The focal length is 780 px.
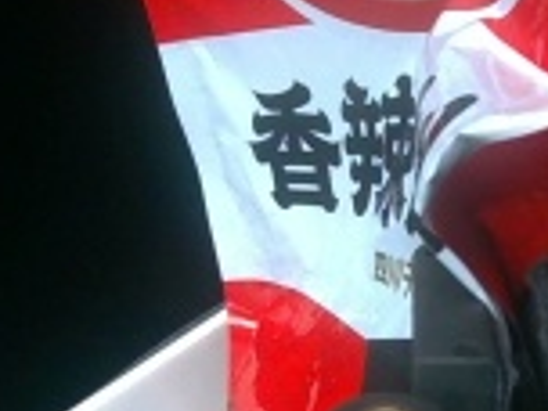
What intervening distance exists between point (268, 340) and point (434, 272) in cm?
7.9

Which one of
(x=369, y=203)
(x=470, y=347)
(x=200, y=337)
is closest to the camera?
(x=470, y=347)

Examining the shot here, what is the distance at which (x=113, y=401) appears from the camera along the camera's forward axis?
20.1 centimetres

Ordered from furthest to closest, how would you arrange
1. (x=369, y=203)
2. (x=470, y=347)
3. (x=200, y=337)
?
1. (x=200, y=337)
2. (x=369, y=203)
3. (x=470, y=347)

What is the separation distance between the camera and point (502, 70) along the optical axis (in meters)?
0.083

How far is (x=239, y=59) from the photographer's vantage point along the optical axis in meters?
0.140

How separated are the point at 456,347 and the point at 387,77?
4.8 cm

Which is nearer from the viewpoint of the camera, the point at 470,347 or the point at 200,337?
the point at 470,347

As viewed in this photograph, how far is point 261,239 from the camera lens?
0.535 feet

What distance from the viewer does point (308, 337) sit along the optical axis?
157 mm

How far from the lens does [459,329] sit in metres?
0.081

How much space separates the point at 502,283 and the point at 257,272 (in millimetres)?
82

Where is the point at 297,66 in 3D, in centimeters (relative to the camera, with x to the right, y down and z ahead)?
(0.4, -2.2, 13.0)

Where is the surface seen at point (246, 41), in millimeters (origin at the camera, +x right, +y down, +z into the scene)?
(-4, -27, 136)

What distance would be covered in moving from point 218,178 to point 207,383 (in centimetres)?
7.1

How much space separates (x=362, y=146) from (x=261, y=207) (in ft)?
0.124

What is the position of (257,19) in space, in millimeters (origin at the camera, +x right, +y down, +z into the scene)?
(-2, -30, 130)

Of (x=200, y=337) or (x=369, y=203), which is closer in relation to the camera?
(x=369, y=203)

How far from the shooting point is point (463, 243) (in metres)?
0.090

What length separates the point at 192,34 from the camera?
145 millimetres

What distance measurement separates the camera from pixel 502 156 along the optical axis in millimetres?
83

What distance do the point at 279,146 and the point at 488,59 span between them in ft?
0.210
